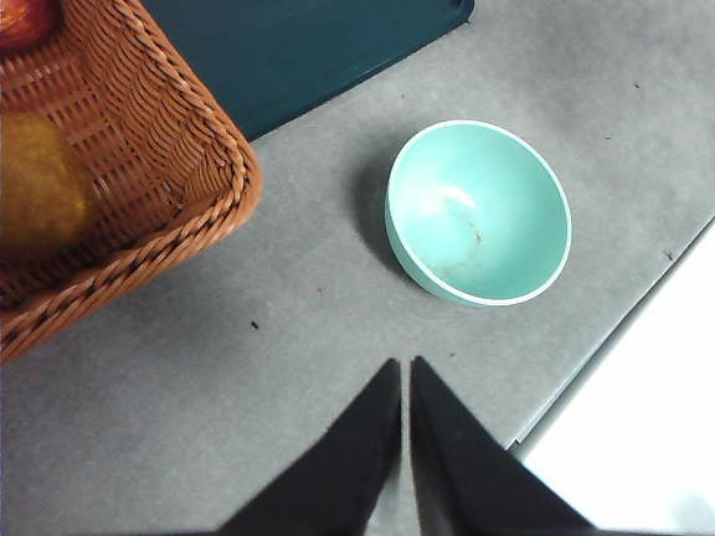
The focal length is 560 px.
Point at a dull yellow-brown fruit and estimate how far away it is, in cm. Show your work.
Position in the image: (47, 201)
Edges: (49, 122), (49, 256)
Size in pixels = 256 - 122 = 134 px
Actual size ~ 6.8 cm
Depth = focal length * actual size / size in pixels = 560 * 6.8 / 134 = 28.4 cm
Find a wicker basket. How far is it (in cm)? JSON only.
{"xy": [178, 181], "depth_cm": 31.9}
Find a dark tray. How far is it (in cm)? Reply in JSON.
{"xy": [282, 24], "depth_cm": 39.7}
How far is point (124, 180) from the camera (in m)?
0.319
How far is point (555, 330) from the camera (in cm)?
38.6
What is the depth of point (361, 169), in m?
0.382
